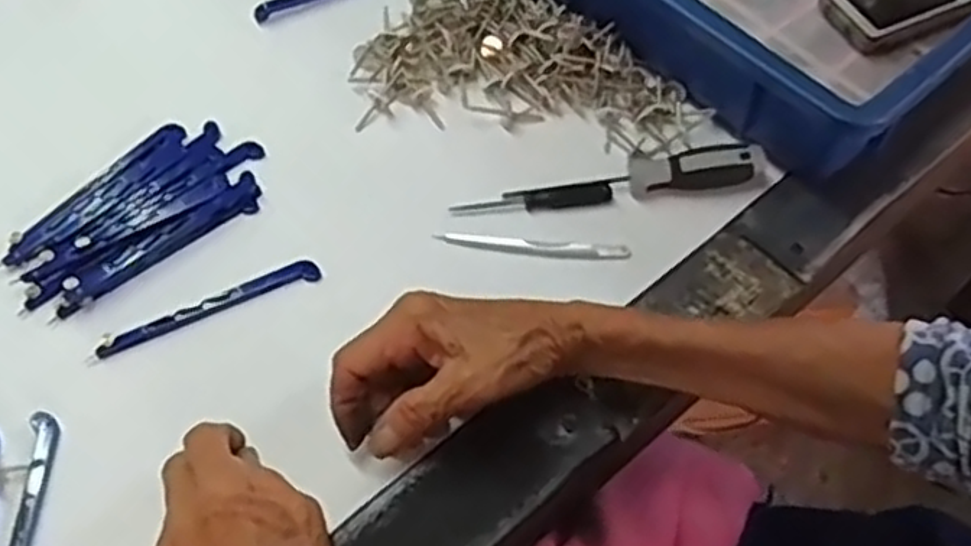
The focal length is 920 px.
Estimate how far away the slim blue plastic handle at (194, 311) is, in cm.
49.4
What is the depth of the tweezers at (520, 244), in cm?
51.4
